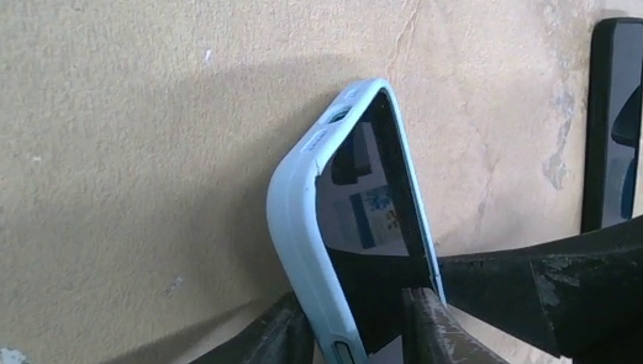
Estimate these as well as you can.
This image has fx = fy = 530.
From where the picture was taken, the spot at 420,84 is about 20 cm away.
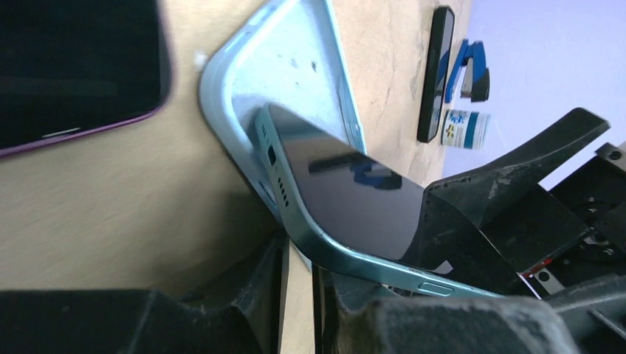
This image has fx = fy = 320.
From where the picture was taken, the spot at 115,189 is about 8 cm away.
